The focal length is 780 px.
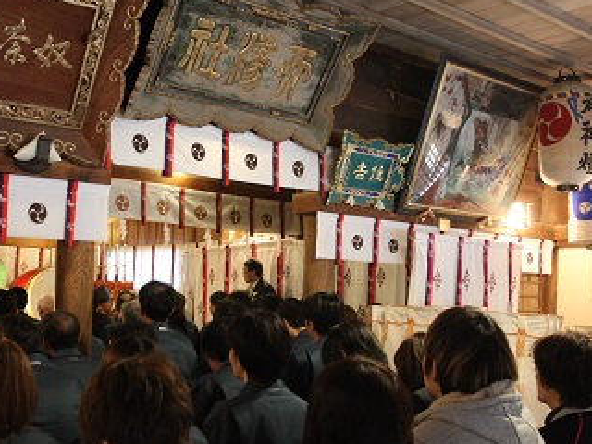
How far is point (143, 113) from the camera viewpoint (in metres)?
6.80

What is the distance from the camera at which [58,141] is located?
6.30 m

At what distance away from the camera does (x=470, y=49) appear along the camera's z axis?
8.99 metres

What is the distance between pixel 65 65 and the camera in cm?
617

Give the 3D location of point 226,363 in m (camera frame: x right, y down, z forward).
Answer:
(-0.41, 0.83, 4.52)

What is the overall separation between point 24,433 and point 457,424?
1581 millimetres

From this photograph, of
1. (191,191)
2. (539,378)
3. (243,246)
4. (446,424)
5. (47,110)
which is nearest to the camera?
(446,424)

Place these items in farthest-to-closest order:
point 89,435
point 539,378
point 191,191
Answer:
point 191,191 > point 539,378 > point 89,435

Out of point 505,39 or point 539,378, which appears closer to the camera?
point 539,378

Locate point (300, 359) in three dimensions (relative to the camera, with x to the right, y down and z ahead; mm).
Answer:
(24, 1002, 5664)

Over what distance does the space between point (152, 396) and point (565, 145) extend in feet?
27.0

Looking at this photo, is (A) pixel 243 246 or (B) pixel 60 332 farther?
(A) pixel 243 246

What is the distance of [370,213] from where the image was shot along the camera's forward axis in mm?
9003

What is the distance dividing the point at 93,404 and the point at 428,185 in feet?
25.7

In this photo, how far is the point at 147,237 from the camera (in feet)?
43.6

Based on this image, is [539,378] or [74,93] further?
[74,93]

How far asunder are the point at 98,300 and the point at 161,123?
2685mm

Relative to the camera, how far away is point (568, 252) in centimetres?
1171

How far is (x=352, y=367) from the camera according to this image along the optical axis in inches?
94.6

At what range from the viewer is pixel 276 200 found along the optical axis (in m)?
10.4

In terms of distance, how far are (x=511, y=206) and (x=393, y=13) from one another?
3.99 meters

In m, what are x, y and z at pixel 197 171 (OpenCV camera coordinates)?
(-0.93, -0.47, 7.24)

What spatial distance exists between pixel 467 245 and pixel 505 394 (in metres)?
7.39
